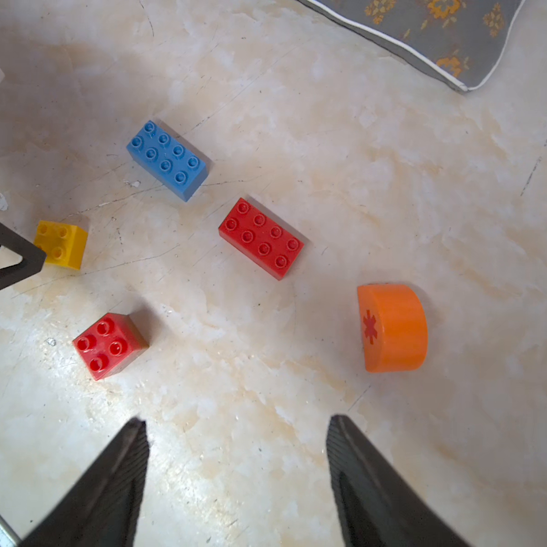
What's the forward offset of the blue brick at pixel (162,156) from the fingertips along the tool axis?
0.211 m
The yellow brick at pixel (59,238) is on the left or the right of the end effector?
Left
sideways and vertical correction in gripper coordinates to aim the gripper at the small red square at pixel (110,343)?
0.086 m left and 0.049 m down
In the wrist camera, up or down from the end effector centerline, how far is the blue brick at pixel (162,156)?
0.051 m up
